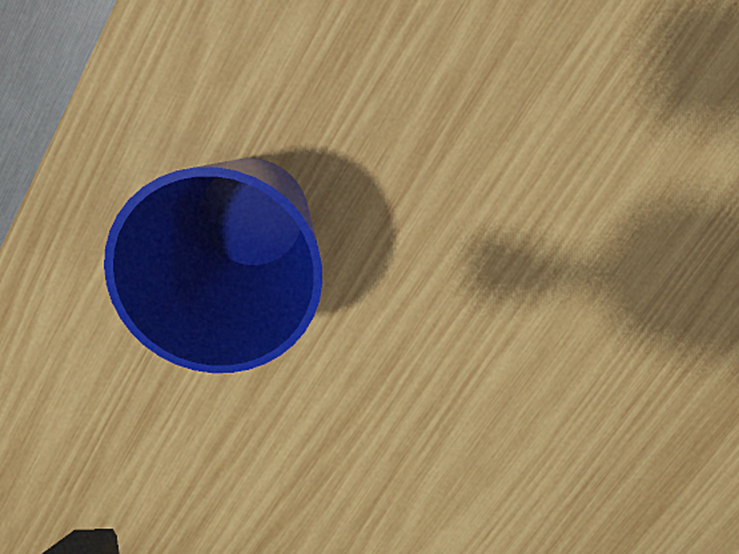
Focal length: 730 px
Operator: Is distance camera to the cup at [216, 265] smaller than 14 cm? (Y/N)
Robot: N
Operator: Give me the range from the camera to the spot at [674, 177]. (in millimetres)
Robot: 328 mm or so.
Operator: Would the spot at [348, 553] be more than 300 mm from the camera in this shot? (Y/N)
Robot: Y
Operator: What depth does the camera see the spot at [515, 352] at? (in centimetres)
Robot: I'd say 35.4 cm.
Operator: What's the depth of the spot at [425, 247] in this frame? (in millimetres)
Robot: Its depth is about 337 mm.
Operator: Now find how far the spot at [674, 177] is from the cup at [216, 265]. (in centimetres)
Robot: About 20.9 cm, straight-line.
